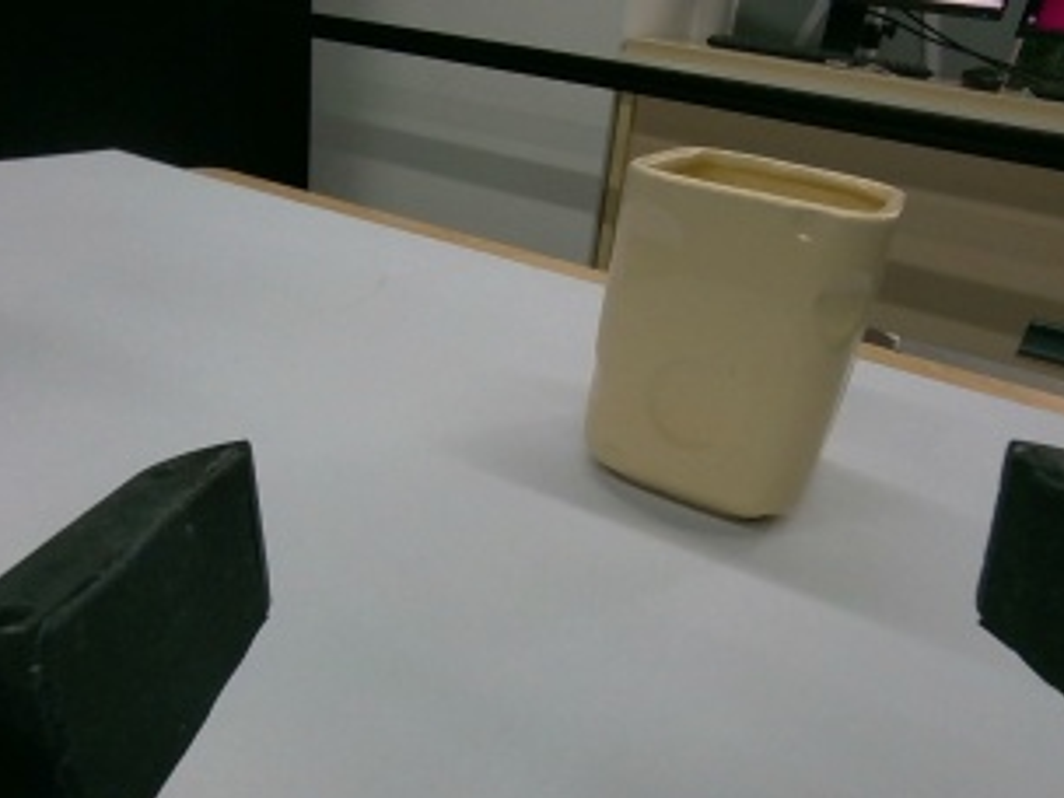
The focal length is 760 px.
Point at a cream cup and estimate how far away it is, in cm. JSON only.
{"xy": [736, 334], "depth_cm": 22.9}
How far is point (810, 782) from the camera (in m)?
0.173
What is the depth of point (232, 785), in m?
0.155
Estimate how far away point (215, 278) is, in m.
0.409
